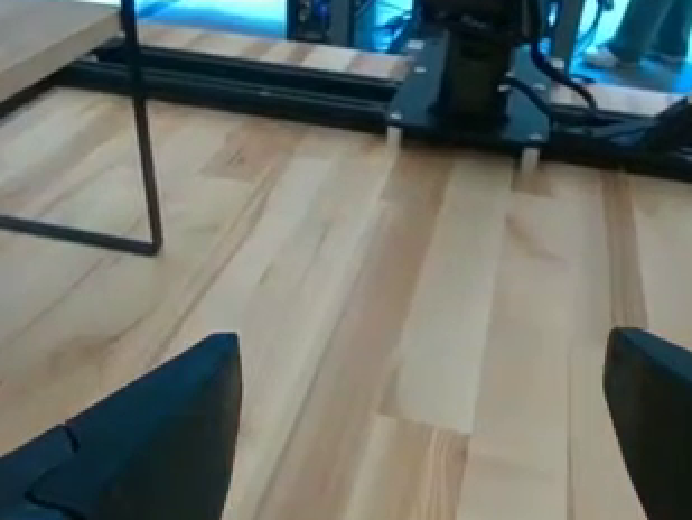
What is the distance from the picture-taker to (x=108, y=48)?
658mm

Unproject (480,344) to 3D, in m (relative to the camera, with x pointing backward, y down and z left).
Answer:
(-0.387, 0.044, -0.072)

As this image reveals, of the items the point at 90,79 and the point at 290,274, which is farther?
the point at 90,79

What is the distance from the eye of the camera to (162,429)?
7.6 cm

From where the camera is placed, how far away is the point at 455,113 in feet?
1.871

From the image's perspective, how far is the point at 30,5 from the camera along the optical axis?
0.349 meters

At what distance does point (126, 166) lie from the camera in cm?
52.7

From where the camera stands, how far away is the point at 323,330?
39.0 centimetres

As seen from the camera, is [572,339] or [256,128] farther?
[256,128]

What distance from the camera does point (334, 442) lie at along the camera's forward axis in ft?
1.077

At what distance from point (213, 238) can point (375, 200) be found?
0.117 metres

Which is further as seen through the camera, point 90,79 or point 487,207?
point 90,79

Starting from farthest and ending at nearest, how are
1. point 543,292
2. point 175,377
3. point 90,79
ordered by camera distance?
point 90,79
point 543,292
point 175,377

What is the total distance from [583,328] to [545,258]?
65mm

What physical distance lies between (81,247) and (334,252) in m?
0.154

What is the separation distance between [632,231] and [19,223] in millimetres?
401

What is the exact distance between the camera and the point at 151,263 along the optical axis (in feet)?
1.423

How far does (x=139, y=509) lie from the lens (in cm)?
7.1

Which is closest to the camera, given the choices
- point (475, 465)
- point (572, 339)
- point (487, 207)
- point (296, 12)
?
point (475, 465)

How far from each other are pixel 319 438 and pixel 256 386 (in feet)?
0.143

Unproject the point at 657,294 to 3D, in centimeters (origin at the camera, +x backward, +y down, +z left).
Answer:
(-42.9, 2.1, -18.6)

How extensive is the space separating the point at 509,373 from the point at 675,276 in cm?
14.9

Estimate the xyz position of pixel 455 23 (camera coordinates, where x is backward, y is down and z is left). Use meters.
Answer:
(-0.530, -0.175, -0.081)
